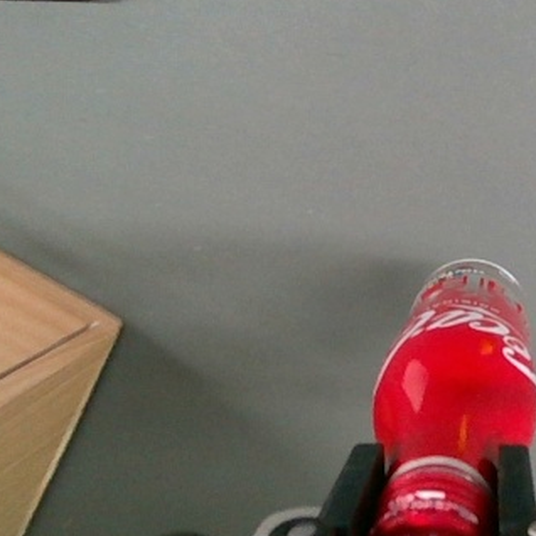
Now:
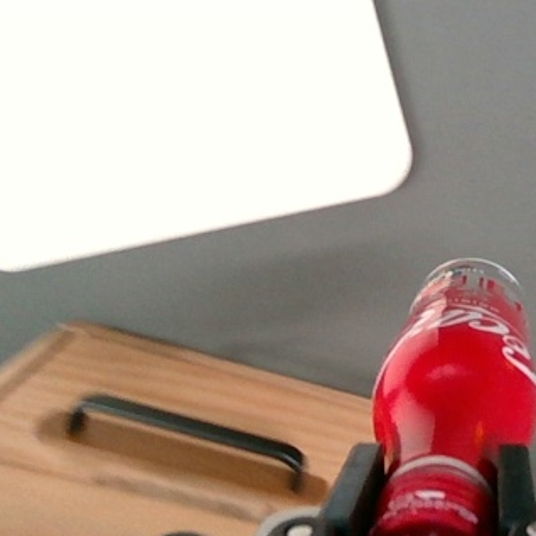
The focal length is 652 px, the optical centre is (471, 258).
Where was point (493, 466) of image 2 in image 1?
on the gripper
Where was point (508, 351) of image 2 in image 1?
moved
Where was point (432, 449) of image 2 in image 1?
moved
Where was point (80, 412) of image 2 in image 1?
out of view
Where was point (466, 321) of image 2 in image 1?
moved
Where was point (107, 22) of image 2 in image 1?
out of view
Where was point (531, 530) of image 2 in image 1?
on the gripper
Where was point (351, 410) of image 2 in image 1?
[4, 280]
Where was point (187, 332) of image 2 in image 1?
out of view
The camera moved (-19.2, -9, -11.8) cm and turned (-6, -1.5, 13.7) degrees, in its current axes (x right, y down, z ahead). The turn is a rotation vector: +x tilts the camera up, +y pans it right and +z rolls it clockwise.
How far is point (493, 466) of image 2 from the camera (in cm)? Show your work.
Match in image 1: it moves with the camera, so can't triangulate
Depth by eye ≈ 15.1 cm
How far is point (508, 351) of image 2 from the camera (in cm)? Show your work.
Match in image 1: it moved, so can't triangulate
Depth by eye ≈ 19.0 cm
